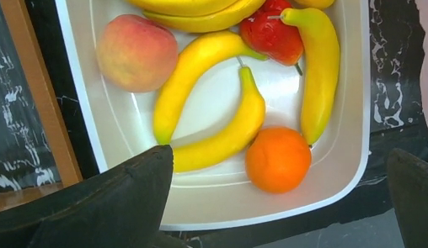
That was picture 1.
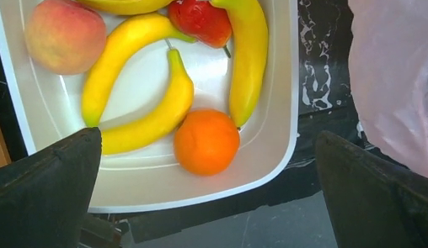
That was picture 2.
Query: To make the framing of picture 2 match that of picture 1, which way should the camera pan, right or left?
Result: left
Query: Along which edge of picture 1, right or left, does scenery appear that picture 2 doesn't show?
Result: left
